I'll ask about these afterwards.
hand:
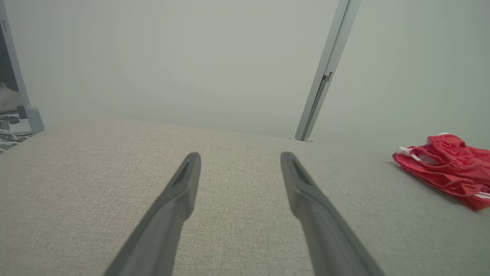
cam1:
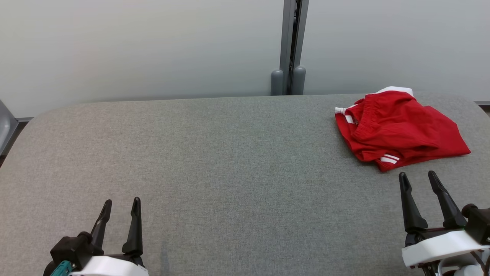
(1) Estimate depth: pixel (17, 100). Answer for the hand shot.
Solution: 103.1 cm
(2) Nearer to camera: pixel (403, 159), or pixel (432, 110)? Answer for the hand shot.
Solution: Pixel (403, 159)
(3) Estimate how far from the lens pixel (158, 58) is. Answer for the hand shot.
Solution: 65.4 cm
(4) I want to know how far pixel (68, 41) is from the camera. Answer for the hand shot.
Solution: 61.6 cm
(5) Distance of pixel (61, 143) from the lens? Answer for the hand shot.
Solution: 32.7 cm
